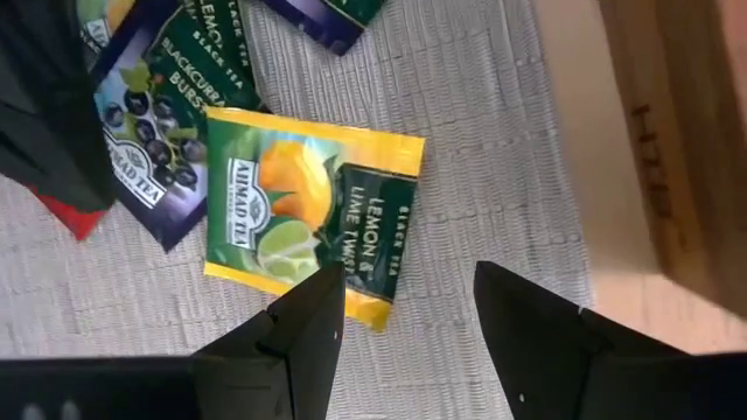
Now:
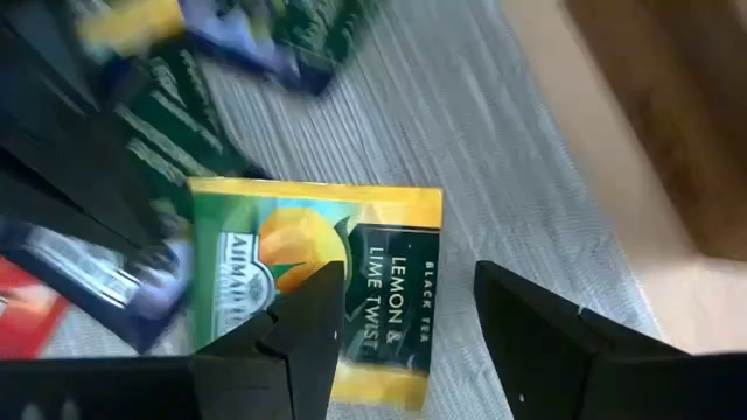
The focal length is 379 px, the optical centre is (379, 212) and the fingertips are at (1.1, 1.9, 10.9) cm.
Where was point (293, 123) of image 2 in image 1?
[314, 72]
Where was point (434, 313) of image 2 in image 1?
[403, 252]
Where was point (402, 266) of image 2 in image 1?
[378, 207]
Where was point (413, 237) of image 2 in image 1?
[391, 182]
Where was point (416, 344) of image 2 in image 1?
[385, 276]
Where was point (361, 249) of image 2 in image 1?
[344, 186]
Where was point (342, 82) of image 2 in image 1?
[365, 45]
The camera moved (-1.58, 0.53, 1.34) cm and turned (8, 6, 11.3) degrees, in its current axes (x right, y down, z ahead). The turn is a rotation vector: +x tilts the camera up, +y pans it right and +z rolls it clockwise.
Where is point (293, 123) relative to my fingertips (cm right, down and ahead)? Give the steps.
Same point in image 1: (314, 72)
Lens distortion: small
With the camera's turn undone = (314, 72) rotated by (-8, -6, -11.3) degrees = (255, 145)
Shift in x = 255 − 293 = -38 px
Pixels from centre = 255 − 379 = -124 px
Depth = (focal length × move right − pixels from centre × move ahead) / shift = (379 × (-1.58) − (-124) × 1.34) / (-38) = (-598.82 − (-166.16)) / (-38) = -432.66 / (-38) = 11.4 cm
Right of the camera = (x − centre x) × depth / focal length = (293 − 379) × 11.4 / 379 = -2.6 cm
Down from the camera = (y − centre y) × depth / focal length = (123 − 212) × 11.4 / 379 = -2.7 cm
Offset = (right, down, depth) − fingertips = (-2.6, -2.7, 11.4) − (1.1, 1.9, 10.9) = (-3.7, -4.6, 0.5) cm
Would the fingertips close on that exact spot? no
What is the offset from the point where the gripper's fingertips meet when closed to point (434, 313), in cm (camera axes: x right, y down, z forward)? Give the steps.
Same point in image 1: (403, 252)
Lens distortion: small
With the camera's turn undone = (403, 252) rotated by (-8, -6, -11.3) degrees = (376, 304)
Shift in x = 376 − 434 = -58 px
Pixels from centre = 376 − 379 = -3 px
Depth = (focal length × move right − pixels from centre × move ahead) / shift = (379 × (-1.58) − (-3) × 1.34) / (-58) = (-598.82 − (-4.02)) / (-58) = -594.8 / (-58) = 10.3 cm
Right of the camera = (x − centre x) × depth / focal length = (434 − 379) × 10.3 / 379 = 1.5 cm
Down from the camera = (y − centre y) × depth / focal length = (313 − 212) × 10.3 / 379 = 2.7 cm
Offset = (right, down, depth) − fingertips = (1.5, 2.7, 10.3) − (1.1, 1.9, 10.9) = (0.4, 0.8, -0.6) cm
Would the fingertips close on that exact spot? yes
